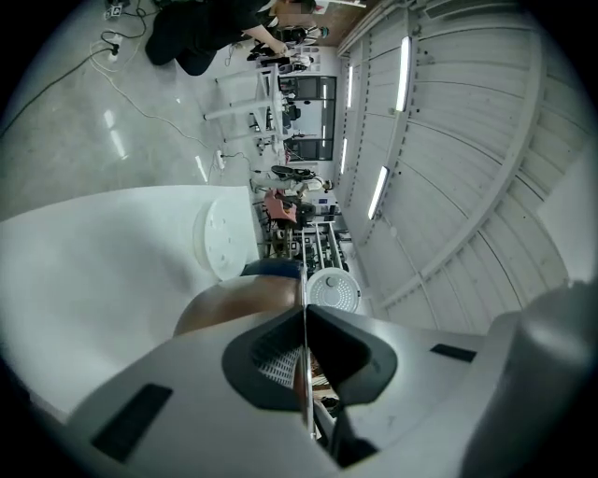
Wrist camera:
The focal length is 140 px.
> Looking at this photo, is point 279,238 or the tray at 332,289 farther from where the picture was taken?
point 279,238
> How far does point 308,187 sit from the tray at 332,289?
2.27 m
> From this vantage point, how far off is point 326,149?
4.08 m
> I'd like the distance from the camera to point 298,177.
2.53 m
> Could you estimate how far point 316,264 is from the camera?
3.52 m
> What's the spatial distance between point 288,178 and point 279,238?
1.47 m
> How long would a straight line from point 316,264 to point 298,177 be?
2.11 m
